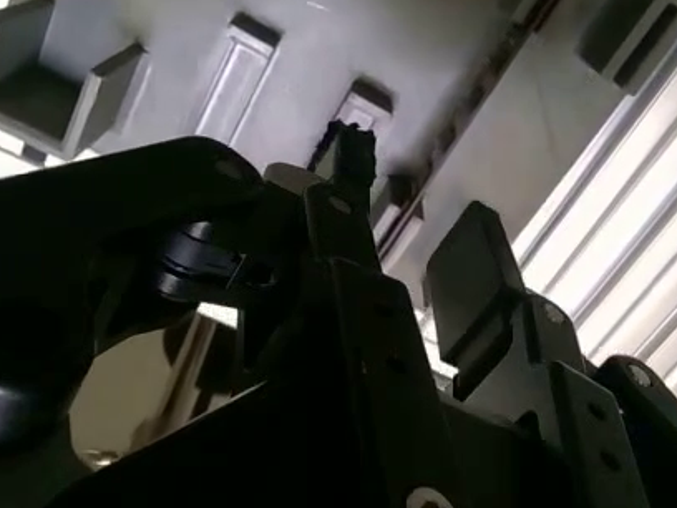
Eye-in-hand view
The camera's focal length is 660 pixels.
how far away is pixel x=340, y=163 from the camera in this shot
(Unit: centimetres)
13.3
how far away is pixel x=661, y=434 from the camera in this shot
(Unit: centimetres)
9.7
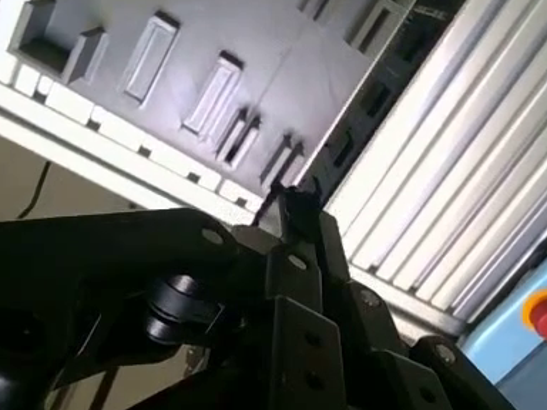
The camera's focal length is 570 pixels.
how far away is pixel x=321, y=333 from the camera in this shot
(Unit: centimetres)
9.3
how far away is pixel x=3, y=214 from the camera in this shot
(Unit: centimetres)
43.9
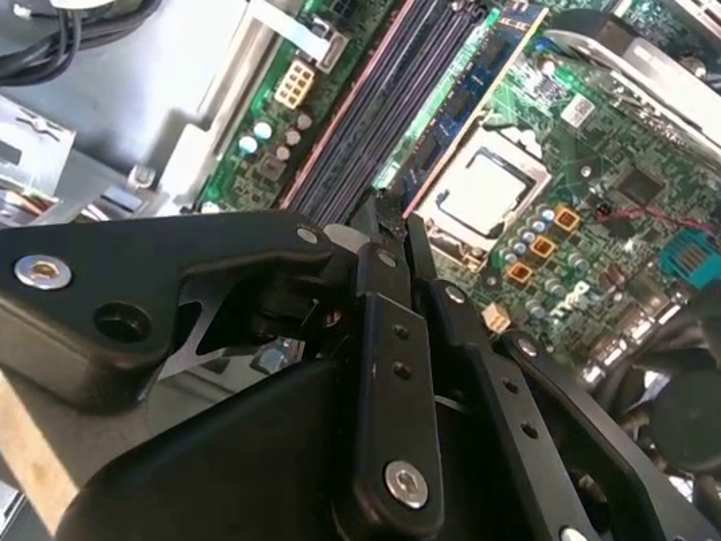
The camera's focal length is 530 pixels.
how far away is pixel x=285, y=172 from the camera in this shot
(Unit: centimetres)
25.8
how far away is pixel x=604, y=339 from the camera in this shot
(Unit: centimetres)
31.3
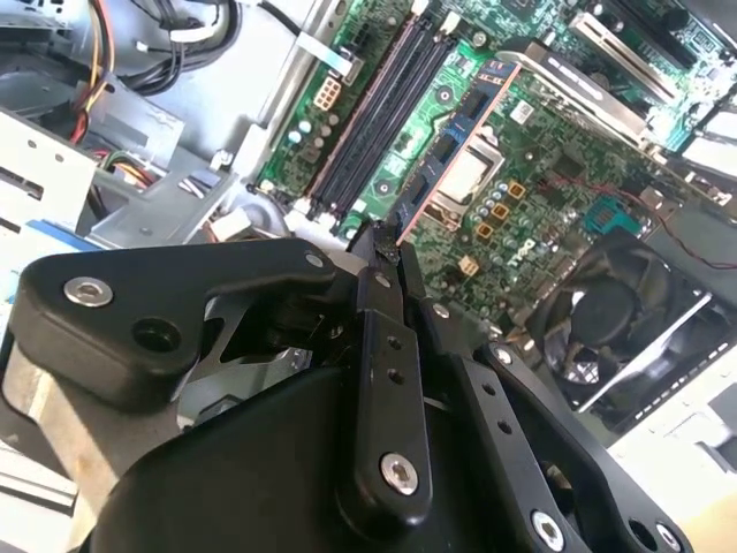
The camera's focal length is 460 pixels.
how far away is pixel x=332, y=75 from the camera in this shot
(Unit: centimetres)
29.0
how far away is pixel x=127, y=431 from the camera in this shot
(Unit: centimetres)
6.4
